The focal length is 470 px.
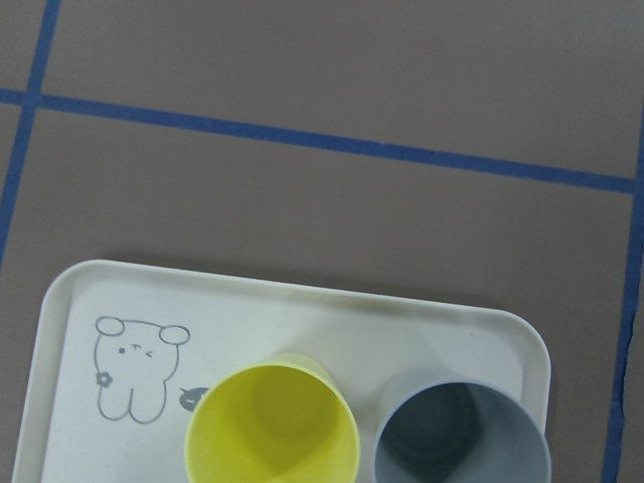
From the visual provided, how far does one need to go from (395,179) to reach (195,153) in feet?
0.42

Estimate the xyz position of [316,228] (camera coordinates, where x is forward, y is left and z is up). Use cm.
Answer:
(29.5, 0.4, 1.0)

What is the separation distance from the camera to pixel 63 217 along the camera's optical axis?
11.79 inches

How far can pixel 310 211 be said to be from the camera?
0.972 feet

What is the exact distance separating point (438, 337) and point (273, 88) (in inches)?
7.45

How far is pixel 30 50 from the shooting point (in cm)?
30.9

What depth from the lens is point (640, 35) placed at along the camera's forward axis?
0.30 m

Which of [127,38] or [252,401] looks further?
[127,38]

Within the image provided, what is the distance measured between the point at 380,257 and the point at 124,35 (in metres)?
0.22

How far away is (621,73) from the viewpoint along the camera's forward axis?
0.30 metres

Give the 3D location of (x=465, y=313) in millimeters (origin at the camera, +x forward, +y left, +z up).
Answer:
(283, -86, -42)

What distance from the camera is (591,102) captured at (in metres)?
0.30

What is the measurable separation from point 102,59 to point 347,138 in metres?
0.17

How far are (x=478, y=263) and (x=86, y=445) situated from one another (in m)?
0.27

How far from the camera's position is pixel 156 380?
0.29 metres

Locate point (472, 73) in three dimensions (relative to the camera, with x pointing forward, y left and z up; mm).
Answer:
(301, -96, 110)

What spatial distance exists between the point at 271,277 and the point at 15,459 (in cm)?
19.4

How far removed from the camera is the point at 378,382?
28.5 cm

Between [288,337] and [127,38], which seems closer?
[288,337]

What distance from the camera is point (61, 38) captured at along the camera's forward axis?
30.9cm
